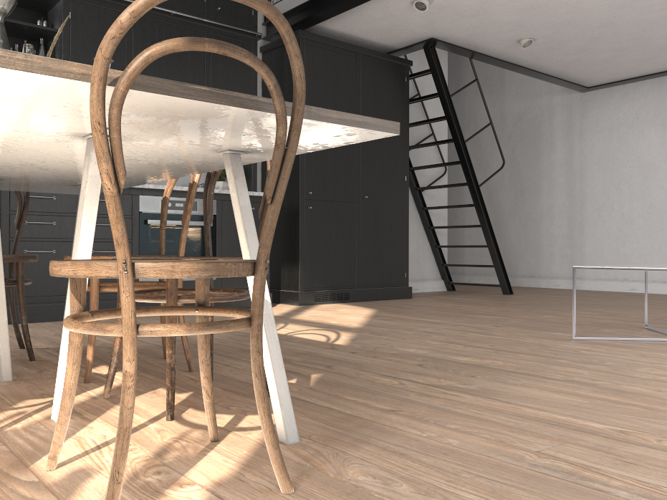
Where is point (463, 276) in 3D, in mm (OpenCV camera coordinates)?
(1907, 382, 9299)

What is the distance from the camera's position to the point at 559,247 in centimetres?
814

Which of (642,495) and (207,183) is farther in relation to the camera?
(207,183)

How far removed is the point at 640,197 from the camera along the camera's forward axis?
736cm

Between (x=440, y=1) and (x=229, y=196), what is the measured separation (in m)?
2.29

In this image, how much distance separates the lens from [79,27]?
14.7 ft

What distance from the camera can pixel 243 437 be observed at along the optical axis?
5.26 feet

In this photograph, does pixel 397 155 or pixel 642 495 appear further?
pixel 397 155

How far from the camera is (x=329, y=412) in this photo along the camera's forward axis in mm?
1857

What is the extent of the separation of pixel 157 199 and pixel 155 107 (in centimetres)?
354

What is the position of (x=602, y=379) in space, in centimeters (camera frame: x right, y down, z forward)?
(99, 48, 235)

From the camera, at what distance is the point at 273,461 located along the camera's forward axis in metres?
1.23

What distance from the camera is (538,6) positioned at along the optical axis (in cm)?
514

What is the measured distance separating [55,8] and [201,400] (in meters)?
3.73

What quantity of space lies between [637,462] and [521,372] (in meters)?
1.06

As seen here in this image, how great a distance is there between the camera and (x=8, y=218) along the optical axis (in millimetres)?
4011

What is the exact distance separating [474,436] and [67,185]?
2005 millimetres

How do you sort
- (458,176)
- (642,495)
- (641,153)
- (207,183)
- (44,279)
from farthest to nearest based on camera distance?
(458,176), (641,153), (44,279), (207,183), (642,495)

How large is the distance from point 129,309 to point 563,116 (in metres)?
7.94

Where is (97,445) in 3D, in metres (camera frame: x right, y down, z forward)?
(-0.57, 0.47, 1.53)

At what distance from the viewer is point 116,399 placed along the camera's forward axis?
6.59 ft

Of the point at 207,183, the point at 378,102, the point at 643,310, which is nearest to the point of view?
the point at 207,183
